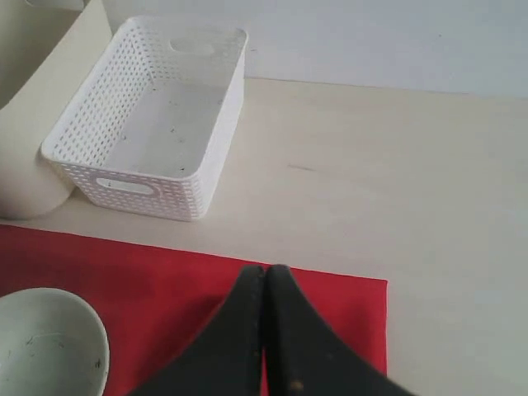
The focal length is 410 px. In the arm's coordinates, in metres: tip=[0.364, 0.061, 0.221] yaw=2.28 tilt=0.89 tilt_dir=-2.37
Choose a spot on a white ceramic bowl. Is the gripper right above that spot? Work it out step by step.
White ceramic bowl: pixel (54, 341)
Where the gripper would land: (276, 376)
Offset right in the picture ≈ -0.183 m
Offset up in the picture ≈ 0.024 m
Picture right, in the arm's axes = (cos(yaw), sin(yaw)) = (cos(2.28), sin(2.28)) = (-0.651, 0.759)
Picture up, in the arm's axes = (-sin(yaw), cos(yaw)) = (-0.759, -0.651)
Move = offset right × picture right + offset up × picture up = -0.183 × (-0.651, 0.759) + 0.024 × (-0.759, -0.651) = (0.101, -0.155) m
New position = tip + move = (0.364, 0.061) + (0.101, -0.155) = (0.465, -0.094) m
Distance to move = √(0.101² + (-0.155)²) = 0.185 m
Lined up (within 0.02 m)? 0.185 ≥ 0.02, so no
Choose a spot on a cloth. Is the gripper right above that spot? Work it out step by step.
Cloth: pixel (154, 296)
Where the gripper would land: (276, 376)
Offset right in the picture ≈ -0.107 m
Offset up in the picture ≈ 0.063 m
Picture right, in the arm's axes = (cos(yaw), sin(yaw)) = (cos(2.28), sin(2.28)) = (-0.651, 0.759)
Picture up, in the arm's axes = (-sin(yaw), cos(yaw)) = (-0.759, -0.651)
Move = offset right × picture right + offset up × picture up = -0.107 × (-0.651, 0.759) + 0.063 × (-0.759, -0.651) = (0.022, -0.122) m
New position = tip + move = (0.364, 0.061) + (0.022, -0.122) = (0.386, -0.061) m
Distance to move = √(0.022² + (-0.122)²) = 0.124 m
Lined up (within 0.02 m)? 0.124 ≥ 0.02, so no
